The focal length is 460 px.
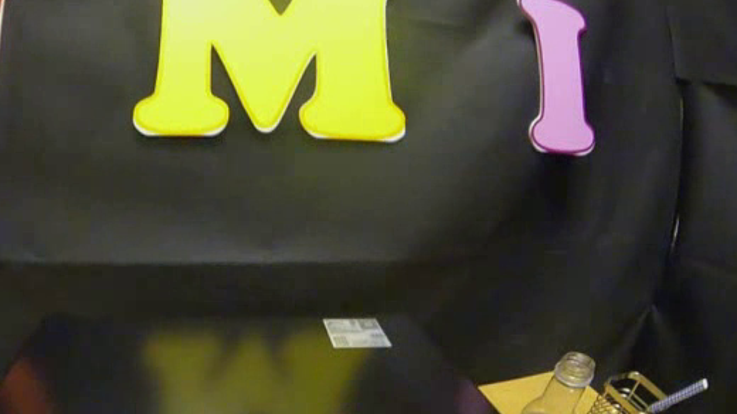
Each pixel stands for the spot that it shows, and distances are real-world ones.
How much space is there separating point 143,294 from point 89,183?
0.16m

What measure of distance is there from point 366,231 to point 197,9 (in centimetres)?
36.9

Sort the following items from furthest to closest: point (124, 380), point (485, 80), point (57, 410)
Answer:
point (485, 80)
point (124, 380)
point (57, 410)

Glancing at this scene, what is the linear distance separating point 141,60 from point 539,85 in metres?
0.56

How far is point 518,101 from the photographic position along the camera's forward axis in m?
0.64

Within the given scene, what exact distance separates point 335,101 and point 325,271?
0.24 meters

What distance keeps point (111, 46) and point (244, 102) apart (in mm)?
173

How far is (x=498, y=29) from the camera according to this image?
0.63m

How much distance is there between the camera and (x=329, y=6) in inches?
20.69

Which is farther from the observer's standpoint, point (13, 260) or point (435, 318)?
point (435, 318)

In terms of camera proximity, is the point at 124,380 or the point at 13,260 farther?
the point at 13,260

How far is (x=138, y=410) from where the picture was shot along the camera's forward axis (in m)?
0.20

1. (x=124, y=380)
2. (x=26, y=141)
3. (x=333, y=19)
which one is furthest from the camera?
(x=333, y=19)

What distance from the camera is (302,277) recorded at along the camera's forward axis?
0.55m

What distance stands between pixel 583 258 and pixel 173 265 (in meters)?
0.66

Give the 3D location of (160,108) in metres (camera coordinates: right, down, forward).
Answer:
(-0.222, -0.129, 0.453)

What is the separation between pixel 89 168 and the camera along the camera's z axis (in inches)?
16.84

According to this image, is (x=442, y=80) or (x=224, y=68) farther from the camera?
(x=442, y=80)

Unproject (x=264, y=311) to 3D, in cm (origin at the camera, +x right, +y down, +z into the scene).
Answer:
(-12.4, 14.5, 52.9)

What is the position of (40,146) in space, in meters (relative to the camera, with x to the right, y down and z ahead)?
(-0.353, -0.086, 0.400)

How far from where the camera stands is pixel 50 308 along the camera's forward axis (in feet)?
1.40

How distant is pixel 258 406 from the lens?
23.1cm

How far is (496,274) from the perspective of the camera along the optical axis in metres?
0.66
